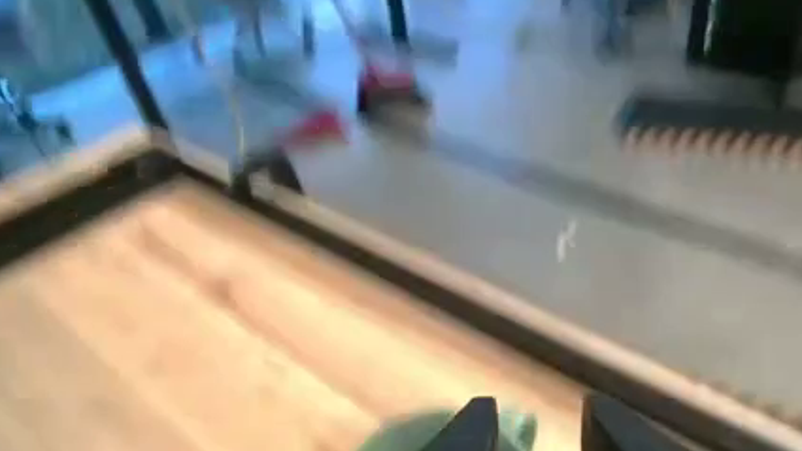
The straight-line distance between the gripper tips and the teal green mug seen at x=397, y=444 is 189 millimeters.
